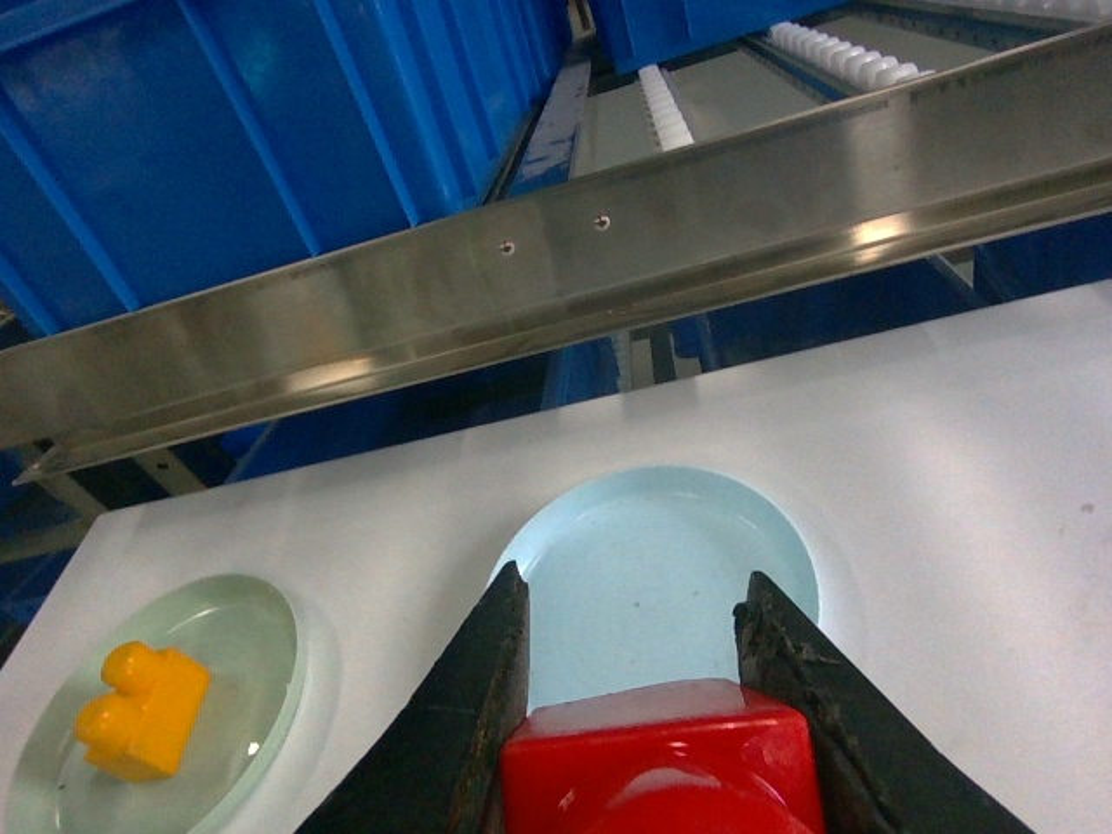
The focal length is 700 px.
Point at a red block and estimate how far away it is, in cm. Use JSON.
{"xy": [708, 756], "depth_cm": 6.8}
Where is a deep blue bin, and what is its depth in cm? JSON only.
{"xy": [195, 146], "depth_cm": 37.5}
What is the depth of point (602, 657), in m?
0.374
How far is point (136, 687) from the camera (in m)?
0.386
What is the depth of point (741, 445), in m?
0.459
